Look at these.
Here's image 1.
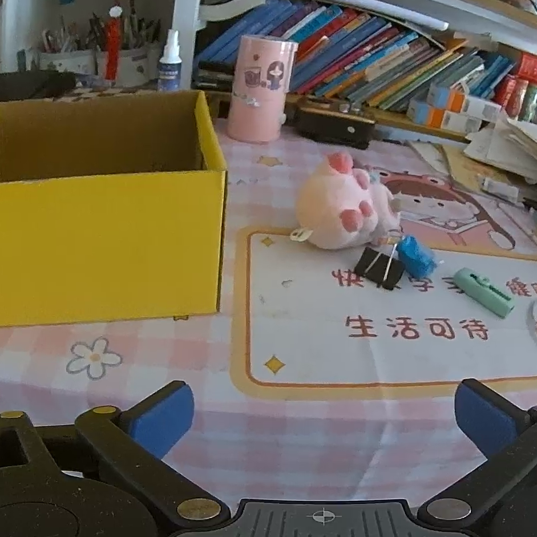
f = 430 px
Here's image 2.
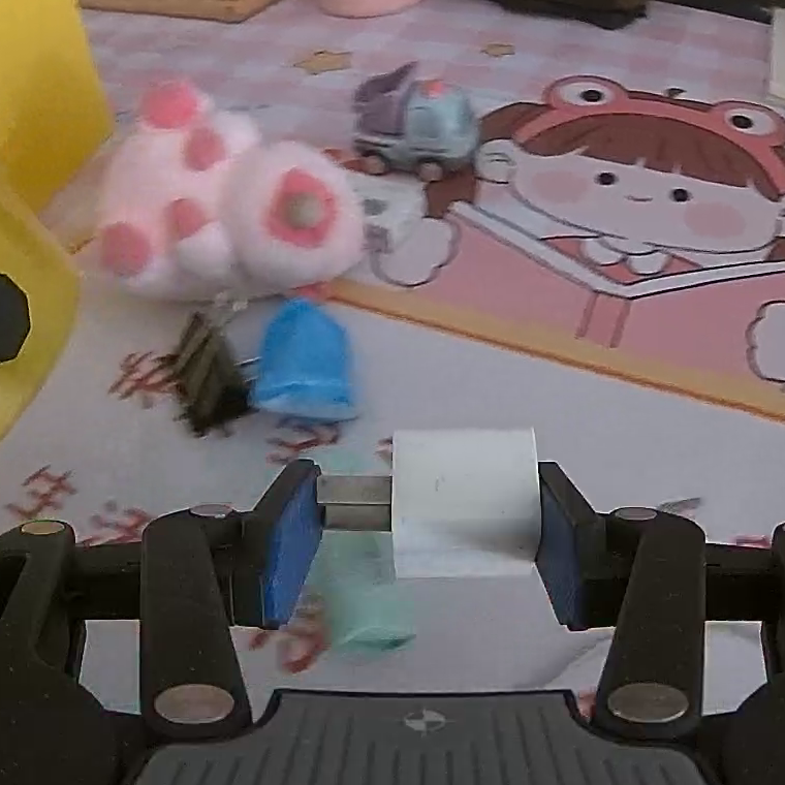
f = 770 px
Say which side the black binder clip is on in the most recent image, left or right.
Left
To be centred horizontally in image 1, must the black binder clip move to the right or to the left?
Left
